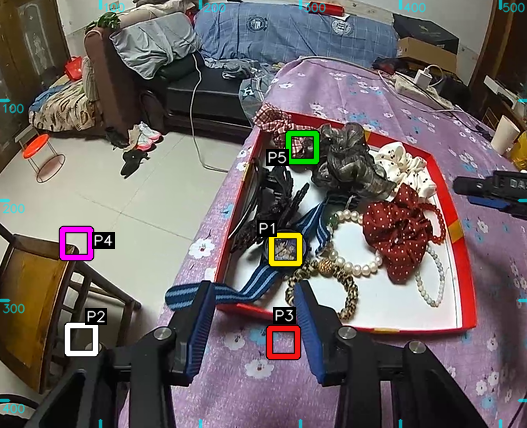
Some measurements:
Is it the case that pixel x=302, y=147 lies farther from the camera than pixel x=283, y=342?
Yes.
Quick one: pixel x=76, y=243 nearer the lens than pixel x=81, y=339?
No.
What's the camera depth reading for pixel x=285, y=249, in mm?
201
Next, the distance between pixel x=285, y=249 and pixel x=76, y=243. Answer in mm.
1354
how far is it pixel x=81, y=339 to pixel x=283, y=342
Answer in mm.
1099
